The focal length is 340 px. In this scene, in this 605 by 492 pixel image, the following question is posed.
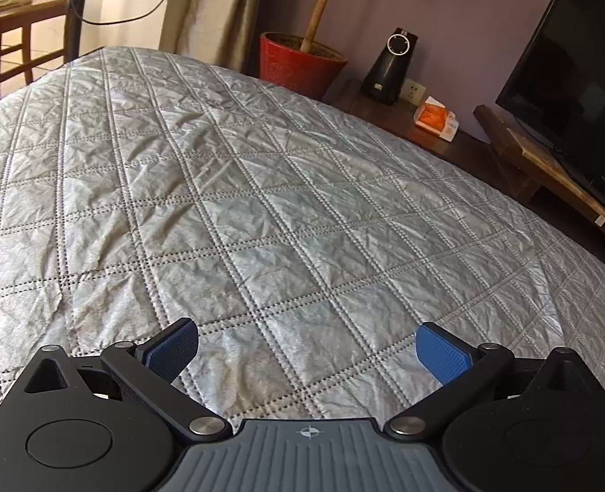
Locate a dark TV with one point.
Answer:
(602,91)

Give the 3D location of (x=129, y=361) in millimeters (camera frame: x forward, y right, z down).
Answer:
(77, -45, 30)

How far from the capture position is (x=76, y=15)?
1.850ft

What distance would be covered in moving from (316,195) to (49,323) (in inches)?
8.26

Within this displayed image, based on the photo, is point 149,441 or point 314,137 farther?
point 314,137

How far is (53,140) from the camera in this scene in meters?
0.22

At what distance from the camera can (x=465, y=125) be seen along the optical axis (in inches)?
43.00

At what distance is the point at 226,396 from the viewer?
0.455 ft

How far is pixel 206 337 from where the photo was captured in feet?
0.52

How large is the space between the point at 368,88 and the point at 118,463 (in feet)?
3.50

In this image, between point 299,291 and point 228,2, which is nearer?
point 299,291

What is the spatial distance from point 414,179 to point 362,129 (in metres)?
0.11

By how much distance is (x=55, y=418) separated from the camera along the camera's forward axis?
0.05m

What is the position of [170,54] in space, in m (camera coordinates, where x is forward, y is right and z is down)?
(0.412, -0.194, -0.278)

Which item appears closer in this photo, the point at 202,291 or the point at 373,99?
the point at 202,291

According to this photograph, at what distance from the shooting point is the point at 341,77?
1096mm

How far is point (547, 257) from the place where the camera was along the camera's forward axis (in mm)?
341

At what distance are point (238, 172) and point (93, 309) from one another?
154mm
